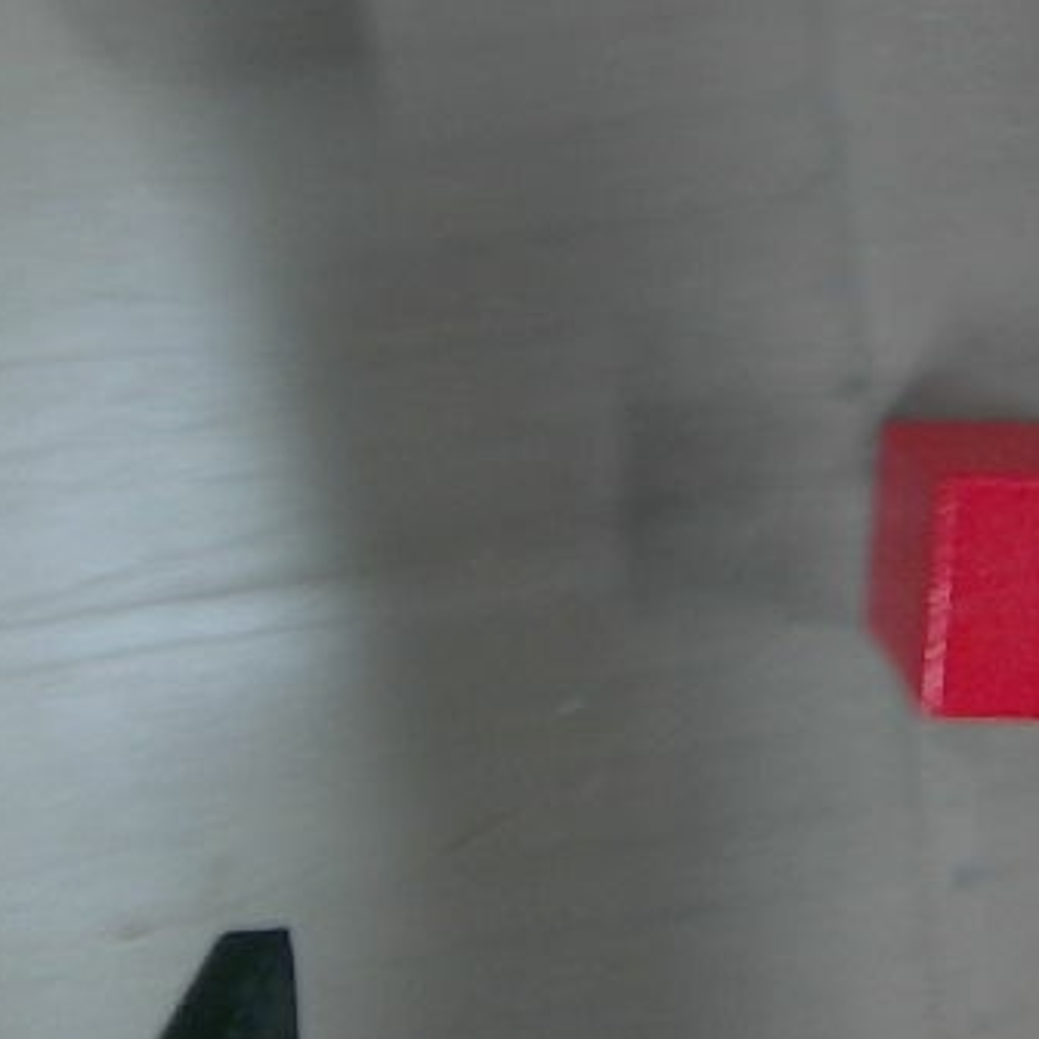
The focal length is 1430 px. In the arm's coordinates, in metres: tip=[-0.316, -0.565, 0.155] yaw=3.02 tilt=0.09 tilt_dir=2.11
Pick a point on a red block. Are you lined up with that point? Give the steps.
Red block: pixel (1028, 542)
Going straight down, the gripper lands at: (651, 560)
Gap right in the picture: about 0.070 m
Gap up in the picture: about 0.015 m
Picture right, in the arm's axes = (cos(yaw), sin(yaw)) = (cos(3.02), sin(3.02)) = (-0.993, 0.121)
Picture up, in the arm's axes = (-sin(yaw), cos(yaw)) = (-0.121, -0.993)
Move = gap right * picture right + gap up * picture up = 0.070 * (-0.993, 0.121) + 0.015 * (-0.121, -0.993) = (-0.071, -0.006) m
Target = tip + move = (-0.316, -0.565) + (-0.071, -0.006) = (-0.387, -0.571) m
Distance to move = sqrt((-0.071)^2 + (-0.006)^2) = 0.071 m
Lined up (within 0.02 m)? 0.071 >= 0.02, so no
